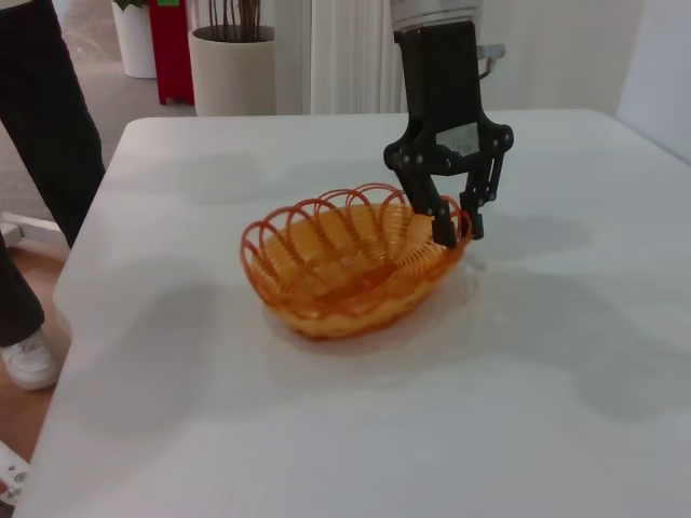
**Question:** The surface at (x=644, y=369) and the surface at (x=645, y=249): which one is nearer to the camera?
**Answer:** surface at (x=644, y=369)

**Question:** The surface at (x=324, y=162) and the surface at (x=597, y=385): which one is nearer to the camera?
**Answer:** surface at (x=597, y=385)

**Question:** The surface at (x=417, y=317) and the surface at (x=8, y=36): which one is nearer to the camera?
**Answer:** surface at (x=417, y=317)

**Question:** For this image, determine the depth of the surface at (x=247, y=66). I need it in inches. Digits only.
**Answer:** 75.2

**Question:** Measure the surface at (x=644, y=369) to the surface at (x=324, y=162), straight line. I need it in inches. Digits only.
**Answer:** 15.2

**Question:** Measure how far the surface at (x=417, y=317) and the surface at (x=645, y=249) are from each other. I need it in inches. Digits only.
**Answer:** 8.5

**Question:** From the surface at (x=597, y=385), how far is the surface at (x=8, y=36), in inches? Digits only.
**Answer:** 41.6

